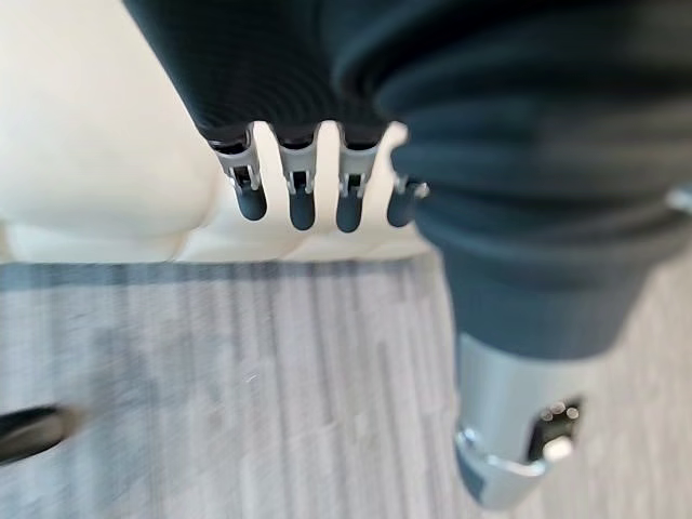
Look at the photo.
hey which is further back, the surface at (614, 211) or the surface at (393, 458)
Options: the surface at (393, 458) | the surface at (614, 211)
the surface at (393, 458)
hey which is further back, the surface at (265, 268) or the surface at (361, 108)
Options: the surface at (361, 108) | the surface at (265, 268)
the surface at (265, 268)
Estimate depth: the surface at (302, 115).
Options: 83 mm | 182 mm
83 mm
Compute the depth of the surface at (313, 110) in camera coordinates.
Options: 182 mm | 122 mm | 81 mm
81 mm
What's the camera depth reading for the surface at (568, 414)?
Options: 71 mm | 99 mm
71 mm
